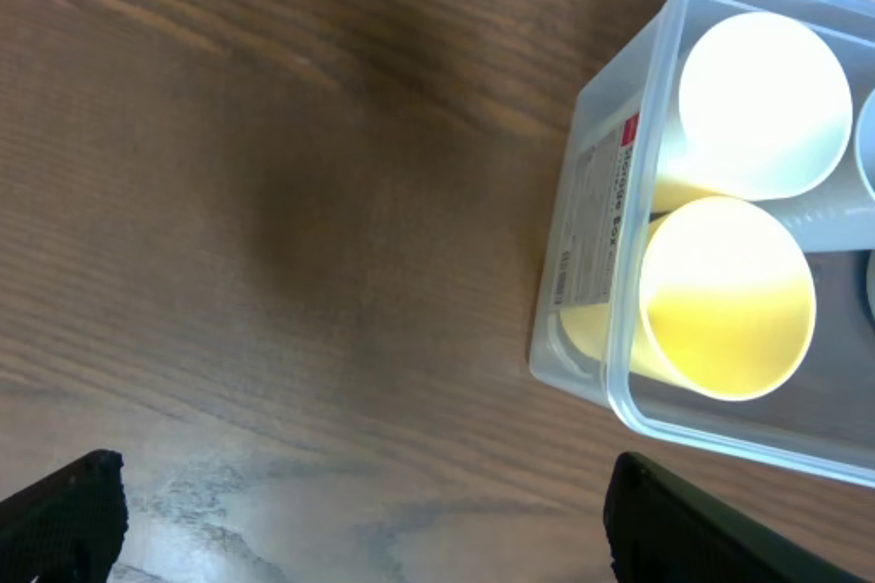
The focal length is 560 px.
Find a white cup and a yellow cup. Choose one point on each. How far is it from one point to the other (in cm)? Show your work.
White cup: at (760, 110), depth: about 22.3 cm
Yellow cup: at (726, 312), depth: about 24.0 cm
Gap across the image: about 8.2 cm
Depth gap = 24.0 - 22.3 = 1.7 cm
Distance = sqrt(gap across the image^2 + depth gap^2) = sqrt(8.2^2 + 1.7^2) = 8.4 cm
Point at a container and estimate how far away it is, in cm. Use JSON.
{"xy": [822, 429], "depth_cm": 31.0}
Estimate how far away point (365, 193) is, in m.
0.287
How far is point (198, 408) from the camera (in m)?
0.267
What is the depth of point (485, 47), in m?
0.303
